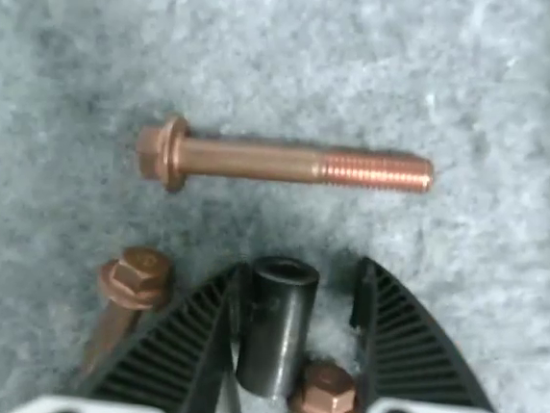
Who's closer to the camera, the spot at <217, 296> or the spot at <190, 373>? the spot at <190, 373>
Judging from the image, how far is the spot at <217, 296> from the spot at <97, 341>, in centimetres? 4.4 cm
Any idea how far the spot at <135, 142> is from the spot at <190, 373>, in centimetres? 6.6 cm
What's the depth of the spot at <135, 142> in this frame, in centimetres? 12.3 cm
